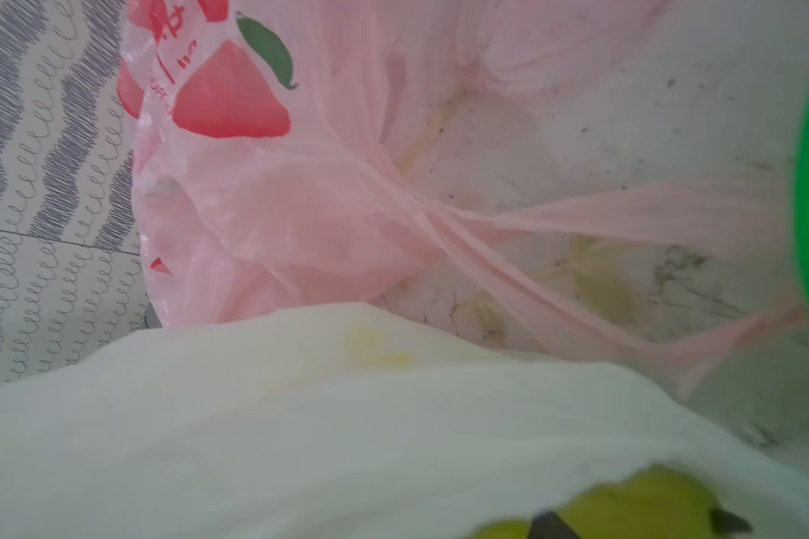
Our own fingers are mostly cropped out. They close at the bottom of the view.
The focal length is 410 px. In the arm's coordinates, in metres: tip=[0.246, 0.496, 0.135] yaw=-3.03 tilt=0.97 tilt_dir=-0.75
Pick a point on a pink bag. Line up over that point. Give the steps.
Pink bag: at (280, 211)
Going straight down, the gripper lands at: (536, 474)
Gap right in the image ~ -0.069 m
Gap up in the image ~ 0.105 m
Image right, in the arm's axes = (cos(yaw), sin(yaw)) = (cos(-3.03), sin(-3.03)) = (-0.994, -0.111)
Image up, in the arm's axes = (-sin(yaw), cos(yaw)) = (0.111, -0.994)
Move = gap right * image right + gap up * image up = -0.069 * (-0.994, -0.111) + 0.105 * (0.111, -0.994) = (0.080, -0.097) m
Goal = tip + move = (0.246, 0.496) + (0.080, -0.097) = (0.326, 0.399) m
Length of the move = sqrt(0.080**2 + (-0.097)**2) = 0.126 m
Lined up to begin with (within 0.02 m)? 0.126 >= 0.02, so no
